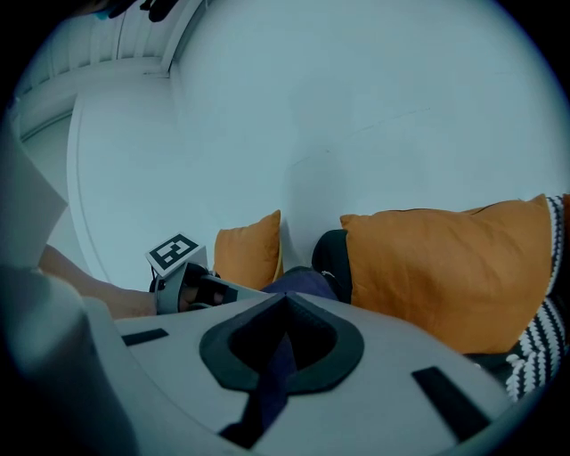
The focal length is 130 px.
Checking pixel x=264, y=246 against pixel x=396, y=291, the farther from the camera turns out to be pixel x=264, y=246.
Between pixel x=315, y=142 and pixel x=402, y=145, the one that comes first in depth is pixel x=402, y=145.
Pixel x=301, y=202 is at a depth of five hundred thirty-five millimetres.
The depth of pixel x=331, y=202 is four hundred sixty-five millimetres.
The depth of pixel x=239, y=110 is five hundred fourteen millimetres.
Going straight from pixel x=331, y=202 to pixel x=315, y=142 covers two hundred twenty millimetres.
Pixel x=396, y=291 and pixel x=301, y=202 are four hundred twenty-nine millimetres apart.
